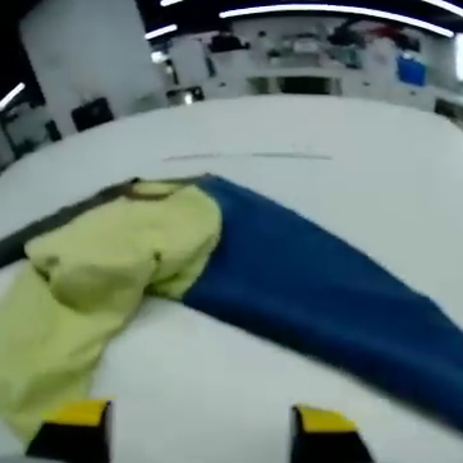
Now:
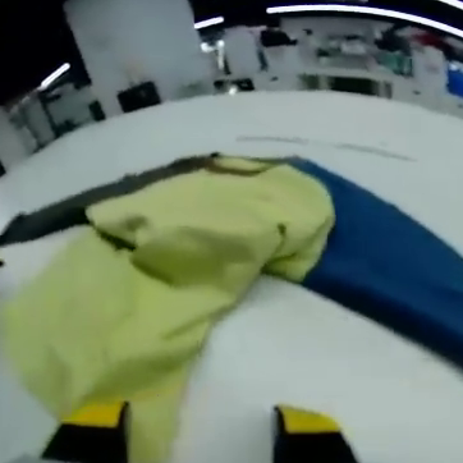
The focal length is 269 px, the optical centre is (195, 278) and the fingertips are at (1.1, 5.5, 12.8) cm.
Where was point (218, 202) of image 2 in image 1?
[113, 236]
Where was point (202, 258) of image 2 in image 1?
[96, 288]
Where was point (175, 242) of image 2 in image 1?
[76, 276]
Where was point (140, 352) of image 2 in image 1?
[53, 369]
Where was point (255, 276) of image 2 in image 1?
[140, 299]
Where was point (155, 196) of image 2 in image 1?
[77, 229]
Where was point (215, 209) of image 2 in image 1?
[109, 243]
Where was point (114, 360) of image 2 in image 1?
[37, 375]
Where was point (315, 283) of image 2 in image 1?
[193, 299]
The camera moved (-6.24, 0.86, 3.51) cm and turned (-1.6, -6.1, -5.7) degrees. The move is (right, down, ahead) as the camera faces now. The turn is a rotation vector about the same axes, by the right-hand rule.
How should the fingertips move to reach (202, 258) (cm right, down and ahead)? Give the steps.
In image 1: (96, 288)
Lens distortion: too large to triangulate
Depth by eye ≈ 18.4 cm
Right of the camera = (x - centre x) * depth / focal length = (202 - 195) * 18.4 / 269 = 0.5 cm
Down from the camera = (y - centre y) * depth / focal length = (258 - 278) * 18.4 / 269 = -1.4 cm
Offset = (right, down, depth) - fingertips = (0.5, -1.4, 18.4) - (1.1, 5.5, 12.8) = (-0.6, -6.9, 5.6) cm
Between the fingers? no
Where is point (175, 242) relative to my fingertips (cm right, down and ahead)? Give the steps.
In image 1: (76, 276)
Lens distortion: too large to triangulate
Depth by eye ≈ 18.9 cm
Right of the camera = (x - centre x) * depth / focal length = (175 - 195) * 18.9 / 269 = -1.4 cm
Down from the camera = (y - centre y) * depth / focal length = (242 - 278) * 18.9 / 269 = -2.5 cm
Offset = (right, down, depth) - fingertips = (-1.4, -2.5, 18.9) - (1.1, 5.5, 12.8) = (-2.5, -8.0, 6.1) cm
Between the fingers? no
